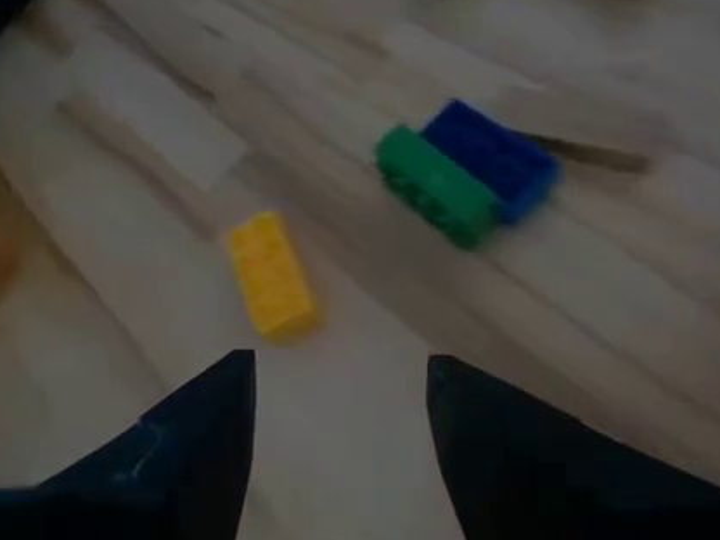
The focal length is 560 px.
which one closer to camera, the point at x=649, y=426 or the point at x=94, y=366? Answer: the point at x=649, y=426
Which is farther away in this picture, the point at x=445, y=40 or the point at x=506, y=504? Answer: the point at x=445, y=40
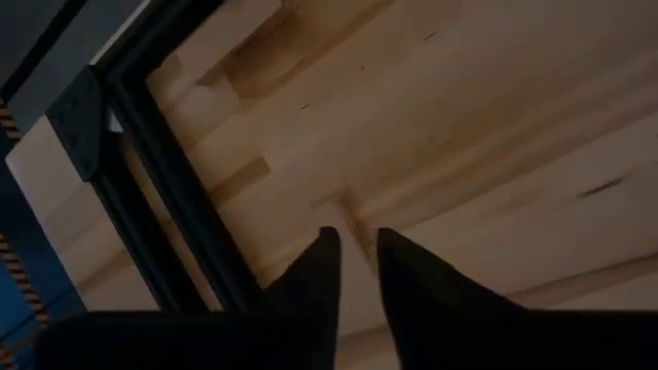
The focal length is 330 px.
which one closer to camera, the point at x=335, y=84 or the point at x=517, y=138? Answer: the point at x=517, y=138
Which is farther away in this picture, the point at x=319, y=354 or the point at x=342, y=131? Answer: the point at x=342, y=131
